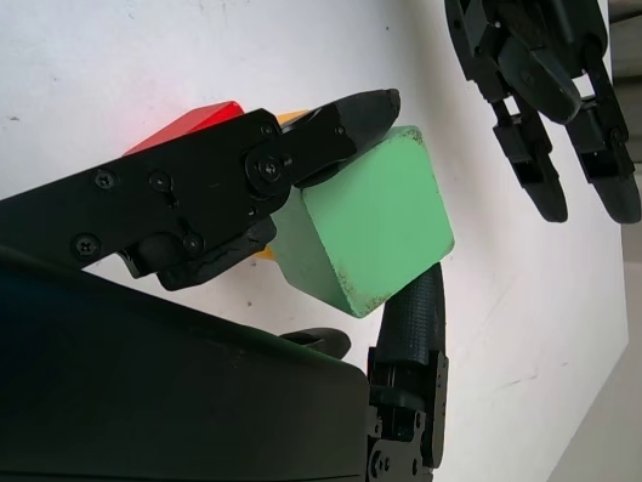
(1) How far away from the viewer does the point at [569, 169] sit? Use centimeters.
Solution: About 59.2 centimeters.
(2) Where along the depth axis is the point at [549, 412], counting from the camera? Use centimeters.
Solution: 61.4 centimeters or so.
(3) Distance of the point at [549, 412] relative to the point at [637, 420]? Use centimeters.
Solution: It's about 21.9 centimeters.
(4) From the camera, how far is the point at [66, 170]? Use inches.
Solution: It's 8.9 inches away.
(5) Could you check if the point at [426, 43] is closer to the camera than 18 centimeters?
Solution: No
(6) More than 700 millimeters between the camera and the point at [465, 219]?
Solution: No
